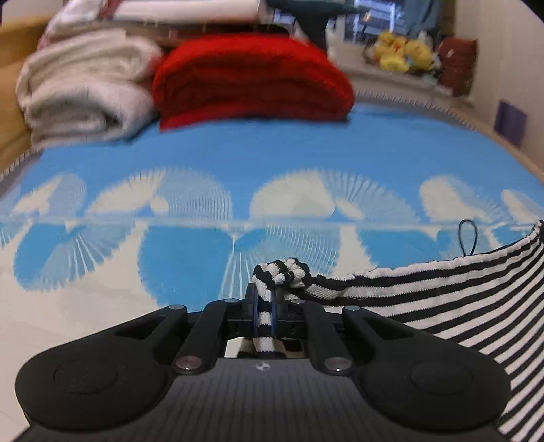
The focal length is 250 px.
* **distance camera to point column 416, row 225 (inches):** 14.2
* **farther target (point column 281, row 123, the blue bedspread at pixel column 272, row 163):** point column 281, row 123
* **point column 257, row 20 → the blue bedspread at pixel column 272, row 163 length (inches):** 18.8
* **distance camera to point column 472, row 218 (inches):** 14.6
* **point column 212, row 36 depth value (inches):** 22.4
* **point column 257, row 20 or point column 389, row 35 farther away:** point column 389, row 35
